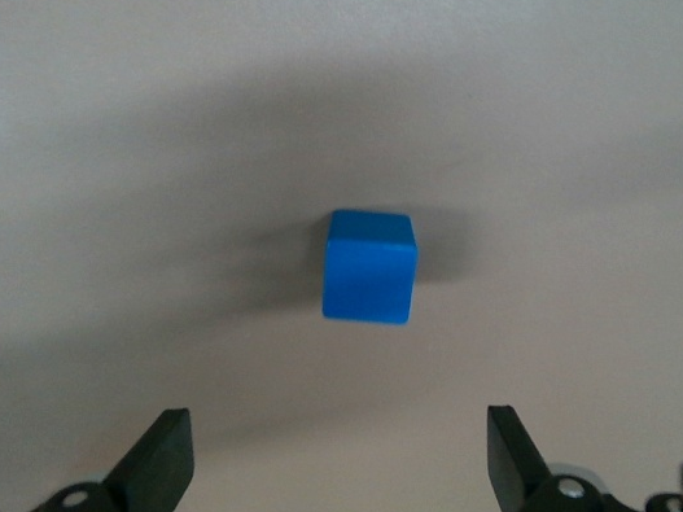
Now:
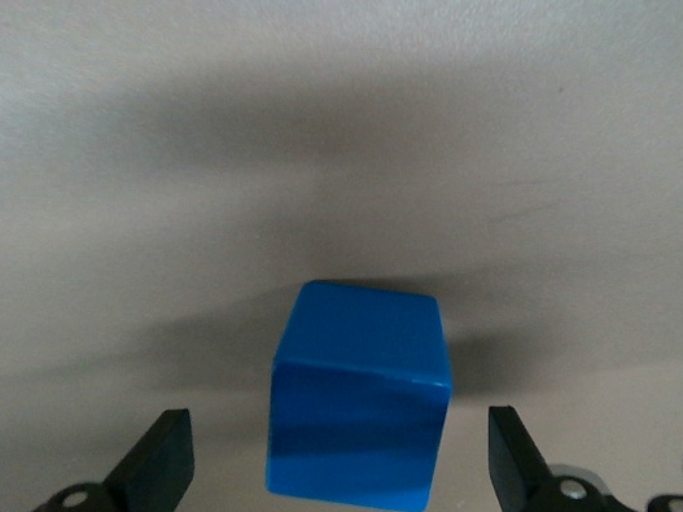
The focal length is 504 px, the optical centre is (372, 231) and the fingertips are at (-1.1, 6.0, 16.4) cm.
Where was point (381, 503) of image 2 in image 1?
[383, 319]
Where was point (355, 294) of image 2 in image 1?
[363, 215]
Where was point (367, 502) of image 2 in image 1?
[375, 318]
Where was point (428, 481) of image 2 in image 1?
[407, 305]
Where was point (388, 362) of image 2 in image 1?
[385, 241]
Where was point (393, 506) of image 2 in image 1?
[389, 320]
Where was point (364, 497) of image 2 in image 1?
[374, 315]
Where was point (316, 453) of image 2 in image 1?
[349, 290]
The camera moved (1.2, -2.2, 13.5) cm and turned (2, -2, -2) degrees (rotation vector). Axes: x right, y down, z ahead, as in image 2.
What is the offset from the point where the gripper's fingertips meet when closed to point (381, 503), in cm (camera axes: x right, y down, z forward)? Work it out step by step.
In image 1: (383, 319)
Lens distortion: small
With the camera's turn undone = (383, 319) rotated by (-2, 2, 2) degrees = (397, 338)
Parallax in y = 338 − 503 = -165 px
Pixels from centre = 338 − 231 = 107 px
Depth = (focal length × move down − pixels from centre × move ahead) / parallax = (504 × (-2.2) − 107 × 13.5) / (-165) = (-1108.8 − 1444.5) / (-165) = -2553.3 / (-165) = 15.5 cm
Right of the camera = (x − centre x) × depth / focal length = (381 − 372) × 15.5 / 504 = 0.3 cm
Down from the camera = (y − centre y) × depth / focal length = (503 − 231) × 15.5 / 504 = 8.4 cm
Offset = (right, down, depth) − fingertips = (0.3, 8.4, 15.5) − (-1.1, 6.0, 16.4) = (1.4, 2.4, -0.9) cm
Would the fingertips close on that exact spot? no
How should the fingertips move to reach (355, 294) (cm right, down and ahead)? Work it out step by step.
In image 1: (363, 215)
Lens distortion: small
With the camera's turn undone = (363, 215) rotated by (-2, 2, 2) degrees = (381, 233)
Parallax in y = 233 − 294 = -61 px
Pixels from centre = 233 − 231 = 2 px
Depth = (focal length × move down − pixels from centre × move ahead) / parallax = (504 × (-2.2) − 2 × 13.5) / (-61) = (-1108.8 − 27) / (-61) = -1135.8 / (-61) = 18.6 cm
Right of the camera = (x − centre x) × depth / focal length = (355 − 372) × 18.6 / 504 = -0.6 cm
Down from the camera = (y − centre y) × depth / focal length = (294 − 231) × 18.6 / 504 = 2.3 cm
Offset = (right, down, depth) − fingertips = (-0.6, 2.3, 18.6) − (-1.1, 6.0, 16.4) = (0.5, -3.7, 2.2) cm
Would the fingertips close on that exact spot? no
